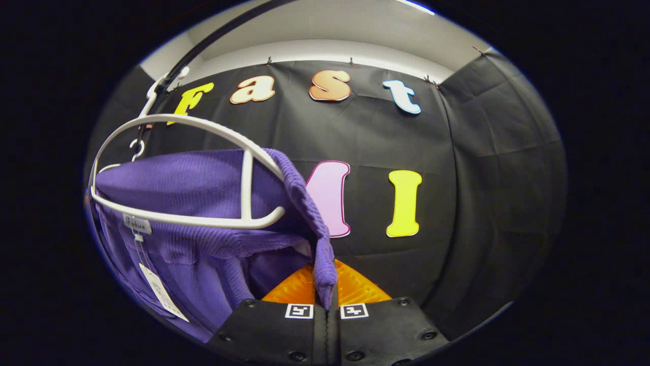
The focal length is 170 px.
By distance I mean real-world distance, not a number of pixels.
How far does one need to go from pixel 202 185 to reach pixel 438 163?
0.823 metres

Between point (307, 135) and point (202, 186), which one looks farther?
point (307, 135)

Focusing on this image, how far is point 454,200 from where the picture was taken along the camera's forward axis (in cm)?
60.6

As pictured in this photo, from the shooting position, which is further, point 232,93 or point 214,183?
point 232,93

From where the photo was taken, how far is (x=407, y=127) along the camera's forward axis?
633 mm

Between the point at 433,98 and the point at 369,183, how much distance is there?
0.780 m

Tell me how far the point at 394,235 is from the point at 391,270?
16.8 centimetres

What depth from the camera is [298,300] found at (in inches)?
3.03

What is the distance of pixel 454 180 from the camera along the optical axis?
0.622 metres

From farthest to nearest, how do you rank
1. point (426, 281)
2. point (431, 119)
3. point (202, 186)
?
1. point (431, 119)
2. point (426, 281)
3. point (202, 186)

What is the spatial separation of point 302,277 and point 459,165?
2.887 ft

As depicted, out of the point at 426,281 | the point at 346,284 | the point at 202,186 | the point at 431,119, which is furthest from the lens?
the point at 431,119

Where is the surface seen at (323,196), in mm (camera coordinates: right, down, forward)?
(-9, 39, 563)

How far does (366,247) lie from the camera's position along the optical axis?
54.1cm

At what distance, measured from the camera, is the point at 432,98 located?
0.690m

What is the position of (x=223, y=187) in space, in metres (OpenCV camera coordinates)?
(-0.103, 0.001, 0.140)

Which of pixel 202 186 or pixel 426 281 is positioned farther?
pixel 426 281

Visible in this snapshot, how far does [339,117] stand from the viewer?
0.613 metres

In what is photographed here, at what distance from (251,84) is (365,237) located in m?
0.948

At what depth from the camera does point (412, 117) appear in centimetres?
64.4

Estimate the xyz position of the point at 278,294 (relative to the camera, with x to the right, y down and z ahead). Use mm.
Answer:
(-32, 81, 83)

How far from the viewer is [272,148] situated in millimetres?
576

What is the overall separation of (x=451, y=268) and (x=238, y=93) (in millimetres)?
1418
